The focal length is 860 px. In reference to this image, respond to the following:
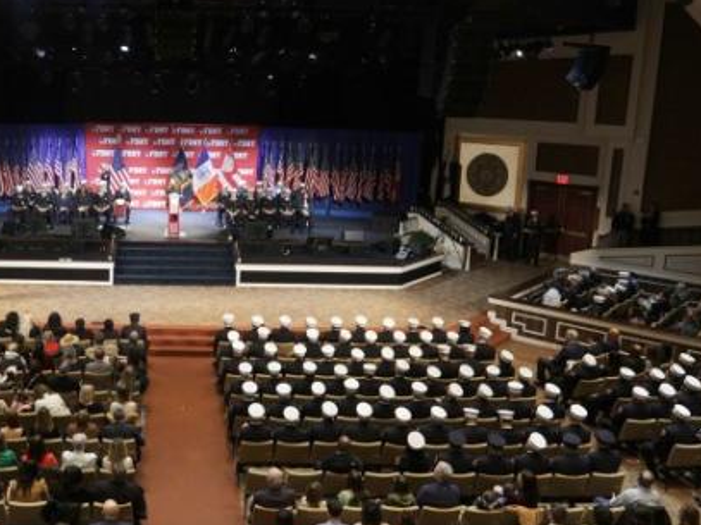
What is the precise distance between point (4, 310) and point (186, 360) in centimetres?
464

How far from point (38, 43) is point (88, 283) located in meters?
6.13

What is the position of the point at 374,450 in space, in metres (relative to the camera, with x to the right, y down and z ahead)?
(0.25, 2.40, 11.43)

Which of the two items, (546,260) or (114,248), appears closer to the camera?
(114,248)

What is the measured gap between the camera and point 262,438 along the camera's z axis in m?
11.3

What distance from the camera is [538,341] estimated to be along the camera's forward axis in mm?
19731

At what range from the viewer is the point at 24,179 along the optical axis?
27.0m

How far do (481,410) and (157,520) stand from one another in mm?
5138

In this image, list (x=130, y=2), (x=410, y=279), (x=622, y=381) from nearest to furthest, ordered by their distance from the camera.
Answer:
(x=622, y=381), (x=130, y=2), (x=410, y=279)

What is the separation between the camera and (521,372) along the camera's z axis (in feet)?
55.6

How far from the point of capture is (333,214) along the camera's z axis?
2898cm

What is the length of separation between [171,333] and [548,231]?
13.1 meters

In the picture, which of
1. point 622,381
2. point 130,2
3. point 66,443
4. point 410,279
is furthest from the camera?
point 410,279

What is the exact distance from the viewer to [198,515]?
10.5 m

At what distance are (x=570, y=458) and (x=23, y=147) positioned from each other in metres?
21.4

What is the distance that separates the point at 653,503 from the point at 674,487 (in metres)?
3.22

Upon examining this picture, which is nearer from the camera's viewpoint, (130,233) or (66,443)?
(66,443)

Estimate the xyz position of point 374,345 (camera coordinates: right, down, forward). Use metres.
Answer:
(0.35, 1.46, 15.75)

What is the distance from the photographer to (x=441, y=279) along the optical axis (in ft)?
78.3

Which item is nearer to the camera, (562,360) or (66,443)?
(66,443)

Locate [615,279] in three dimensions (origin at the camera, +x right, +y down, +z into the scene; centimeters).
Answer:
(613, 39, 2248)

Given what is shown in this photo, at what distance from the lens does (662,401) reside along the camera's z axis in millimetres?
14189

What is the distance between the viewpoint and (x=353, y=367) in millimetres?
14278
